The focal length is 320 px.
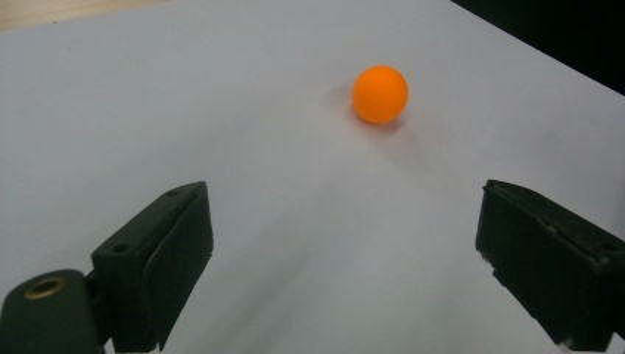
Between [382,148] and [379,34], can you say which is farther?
[379,34]

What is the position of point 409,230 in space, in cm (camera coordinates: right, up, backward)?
(5.7, -3.2, -18.9)

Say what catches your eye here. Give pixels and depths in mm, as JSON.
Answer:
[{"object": "ball", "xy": [379, 93], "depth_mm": 213}]

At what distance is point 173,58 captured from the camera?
240 millimetres

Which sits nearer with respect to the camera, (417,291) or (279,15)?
(417,291)

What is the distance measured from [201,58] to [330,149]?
0.127 m

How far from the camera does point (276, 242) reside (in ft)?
0.555

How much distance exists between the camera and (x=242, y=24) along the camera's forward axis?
284 mm

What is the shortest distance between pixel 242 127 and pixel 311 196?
2.68 inches

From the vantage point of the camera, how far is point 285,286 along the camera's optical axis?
15.7 centimetres

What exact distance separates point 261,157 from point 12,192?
5.01 inches

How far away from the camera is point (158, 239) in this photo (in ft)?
0.226

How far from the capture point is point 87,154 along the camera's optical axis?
17.9cm

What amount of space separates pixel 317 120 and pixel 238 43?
104 millimetres

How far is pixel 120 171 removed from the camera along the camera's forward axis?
0.579 ft

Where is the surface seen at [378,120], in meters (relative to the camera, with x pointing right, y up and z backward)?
(0.046, 0.040, -0.225)

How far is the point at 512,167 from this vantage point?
9.40 inches

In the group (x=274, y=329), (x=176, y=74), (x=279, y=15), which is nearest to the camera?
(x=274, y=329)
